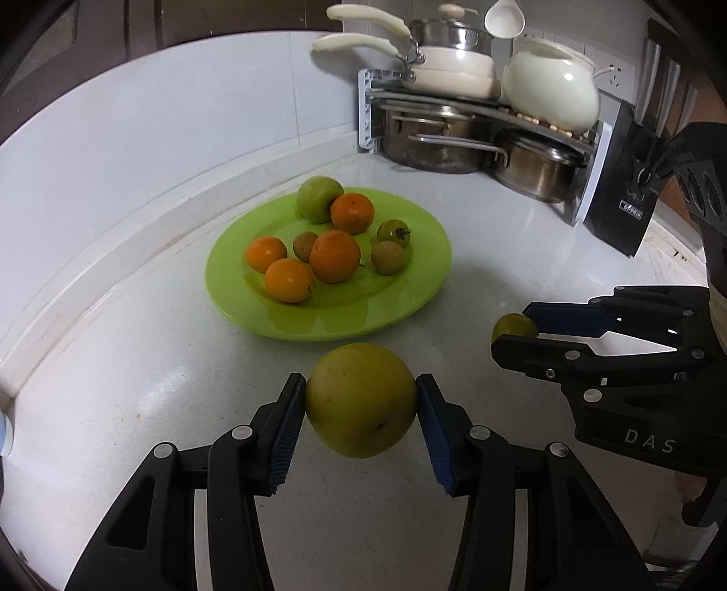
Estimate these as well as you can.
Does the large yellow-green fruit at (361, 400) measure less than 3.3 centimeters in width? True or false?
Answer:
False
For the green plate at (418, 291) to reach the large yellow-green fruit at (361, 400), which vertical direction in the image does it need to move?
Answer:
Down
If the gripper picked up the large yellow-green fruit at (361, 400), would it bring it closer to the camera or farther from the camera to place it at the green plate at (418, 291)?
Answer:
Farther
